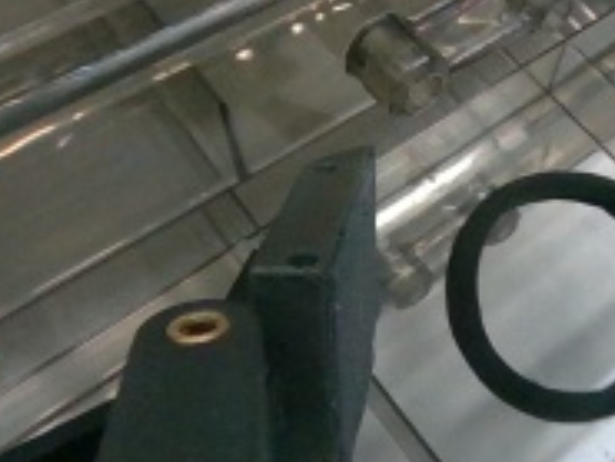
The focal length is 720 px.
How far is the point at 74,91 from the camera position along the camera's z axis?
7.9 cm

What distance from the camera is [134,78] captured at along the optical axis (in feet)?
0.270

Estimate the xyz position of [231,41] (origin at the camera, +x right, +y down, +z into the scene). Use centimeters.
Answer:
(-0.8, -2.2, 8.5)

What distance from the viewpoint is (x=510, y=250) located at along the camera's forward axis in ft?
0.583

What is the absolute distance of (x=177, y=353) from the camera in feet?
0.231

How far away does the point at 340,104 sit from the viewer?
10.0 cm

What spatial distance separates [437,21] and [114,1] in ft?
0.138

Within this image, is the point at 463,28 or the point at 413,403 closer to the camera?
the point at 463,28

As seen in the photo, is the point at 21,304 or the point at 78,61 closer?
the point at 78,61

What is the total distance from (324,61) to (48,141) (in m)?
0.035

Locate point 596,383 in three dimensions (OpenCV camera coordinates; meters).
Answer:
(0.066, 0.035, 0.159)

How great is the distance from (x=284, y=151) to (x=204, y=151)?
1.0cm

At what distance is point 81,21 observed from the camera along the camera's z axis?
0.081 m

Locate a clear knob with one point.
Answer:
(400, 61)

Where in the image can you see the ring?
[550,297]

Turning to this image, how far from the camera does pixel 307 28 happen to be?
90 millimetres

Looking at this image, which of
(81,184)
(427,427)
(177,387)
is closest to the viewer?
(177,387)

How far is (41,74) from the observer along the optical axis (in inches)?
3.12
